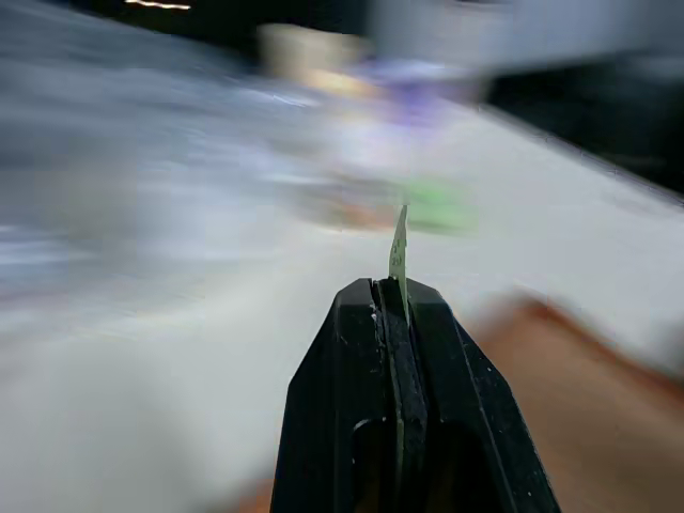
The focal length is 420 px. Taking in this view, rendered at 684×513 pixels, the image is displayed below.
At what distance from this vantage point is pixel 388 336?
0.228 feet

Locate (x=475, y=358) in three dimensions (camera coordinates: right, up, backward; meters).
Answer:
(0.021, -0.016, -0.067)

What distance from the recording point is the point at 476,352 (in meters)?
0.069

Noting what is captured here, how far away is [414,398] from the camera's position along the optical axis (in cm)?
6.1

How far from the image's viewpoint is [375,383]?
60mm

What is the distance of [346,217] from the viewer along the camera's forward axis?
15.52 inches

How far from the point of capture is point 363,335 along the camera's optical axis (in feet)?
0.222

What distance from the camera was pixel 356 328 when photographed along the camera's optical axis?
69 millimetres

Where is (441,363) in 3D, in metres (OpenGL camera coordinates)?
(0.015, -0.016, -0.064)

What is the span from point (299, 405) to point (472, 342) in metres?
0.030

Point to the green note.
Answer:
(399, 247)

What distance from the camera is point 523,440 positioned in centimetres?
5.7
